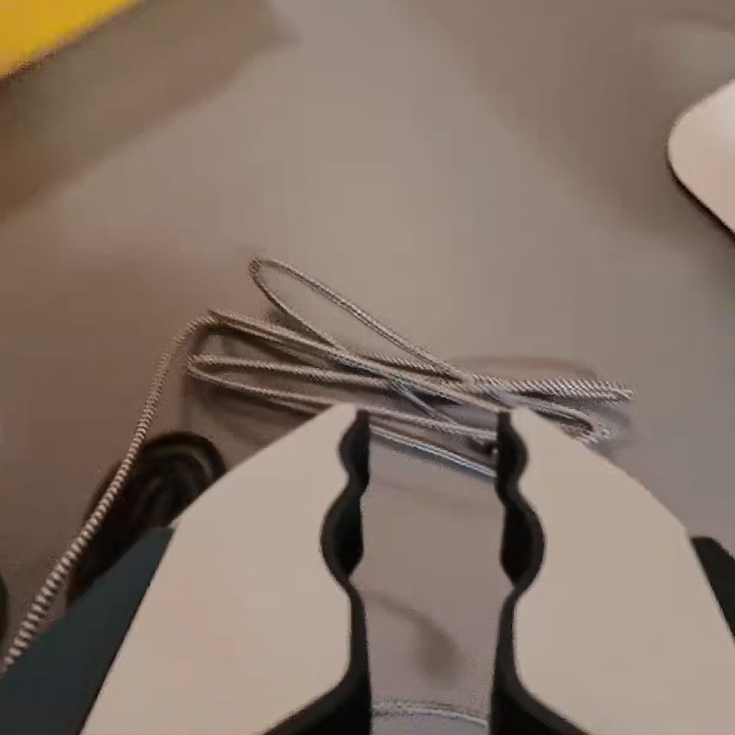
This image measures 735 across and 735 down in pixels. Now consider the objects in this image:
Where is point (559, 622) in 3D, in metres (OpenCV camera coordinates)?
(0.023, 0.031, 0.076)

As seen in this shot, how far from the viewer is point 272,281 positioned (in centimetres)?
29.7

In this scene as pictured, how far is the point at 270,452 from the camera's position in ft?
0.37

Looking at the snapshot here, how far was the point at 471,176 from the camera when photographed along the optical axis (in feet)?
0.99

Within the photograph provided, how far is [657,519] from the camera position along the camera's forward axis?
93mm

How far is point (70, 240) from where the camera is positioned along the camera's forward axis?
0.33 meters

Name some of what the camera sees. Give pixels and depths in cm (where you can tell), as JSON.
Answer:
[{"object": "grey bench", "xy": [502, 67], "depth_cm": 32.7}, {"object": "coiled grey braided cable", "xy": [380, 372]}]

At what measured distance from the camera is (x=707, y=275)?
0.851 ft

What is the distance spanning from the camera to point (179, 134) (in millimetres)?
344

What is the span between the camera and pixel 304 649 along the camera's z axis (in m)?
0.07

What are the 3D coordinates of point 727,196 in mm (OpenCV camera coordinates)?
(147, -68, 269)
